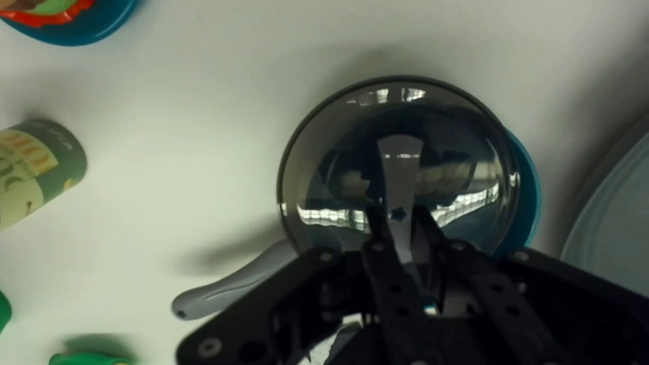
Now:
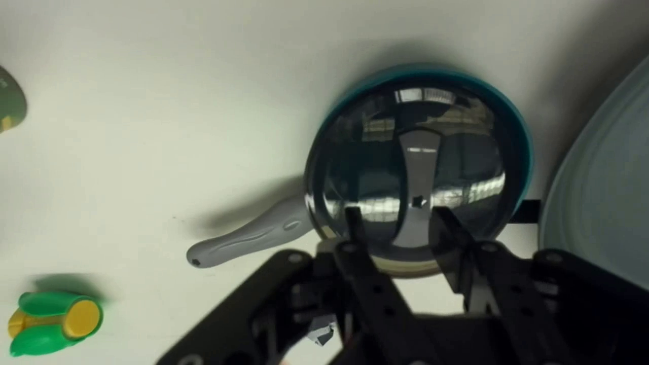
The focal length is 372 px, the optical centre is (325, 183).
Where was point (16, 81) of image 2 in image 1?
[80, 142]
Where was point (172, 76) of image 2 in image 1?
[238, 138]
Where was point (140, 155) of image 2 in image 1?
[196, 215]
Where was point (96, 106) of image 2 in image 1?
[157, 167]
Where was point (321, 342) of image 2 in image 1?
out of view
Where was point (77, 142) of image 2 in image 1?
[133, 201]
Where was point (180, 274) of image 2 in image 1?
hidden
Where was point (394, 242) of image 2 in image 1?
hidden
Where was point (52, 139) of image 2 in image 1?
[108, 198]
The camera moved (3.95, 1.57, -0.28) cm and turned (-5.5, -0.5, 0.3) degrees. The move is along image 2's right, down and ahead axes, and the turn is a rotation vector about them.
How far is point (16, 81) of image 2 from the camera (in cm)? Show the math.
In image 1: (80, 142)
Lens distortion: small
With the camera's turn undone = (80, 142) rotated by (5.5, 0.5, -0.3) degrees = (81, 107)
Disparity in x = 81 - 16 = 65 px
Pixels from centre = 81 - 325 = -244 px
Depth = (focal length · move right - pixels from centre · move ahead) / disparity = (372 · 3.95 - (-244) · (-0.28)) / 65 = (1469.4 - 68.32) / 65 = 1401.08 / 65 = 21.6 cm
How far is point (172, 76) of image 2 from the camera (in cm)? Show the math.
In image 1: (238, 138)
Lens distortion: small
With the camera's turn undone = (238, 138) rotated by (5.5, 0.5, -0.3) degrees = (240, 102)
Disparity in x = 240 - 172 = 68 px
Pixels from centre = 240 - 325 = -85 px
Depth = (focal length · move right - pixels from centre · move ahead) / disparity = (372 · 3.95 - (-85) · (-0.28)) / 68 = (1469.4 - 23.8) / 68 = 1445.6 / 68 = 21.3 cm
